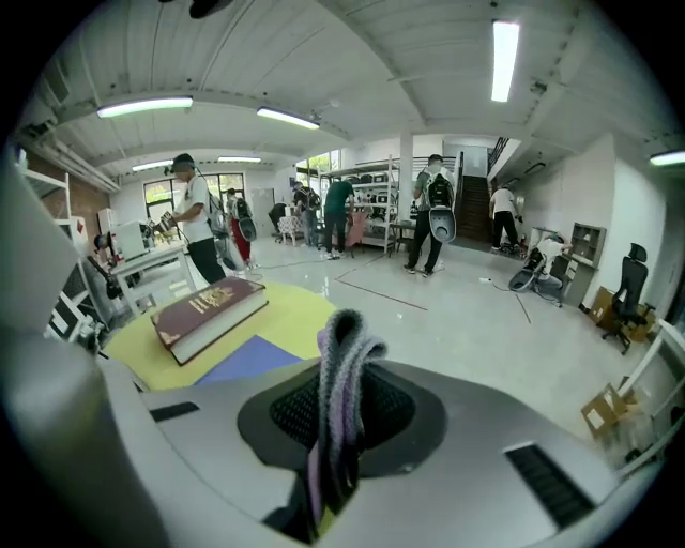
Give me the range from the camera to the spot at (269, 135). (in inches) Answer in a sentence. The distance from the camera to the spot at (269, 135) is 113.2 inches.
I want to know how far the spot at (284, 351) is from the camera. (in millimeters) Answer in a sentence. The estimated depth of the spot at (284, 351) from the camera is 231 millimeters.
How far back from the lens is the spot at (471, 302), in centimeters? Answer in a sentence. The distance from the camera to the spot at (471, 302) is 167.0 centimeters.
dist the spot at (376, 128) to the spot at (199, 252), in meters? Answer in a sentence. The distance separating the spot at (376, 128) and the spot at (199, 252) is roughly 4.254 meters.
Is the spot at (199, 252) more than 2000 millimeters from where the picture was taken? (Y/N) N
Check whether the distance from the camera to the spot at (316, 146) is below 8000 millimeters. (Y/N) Y
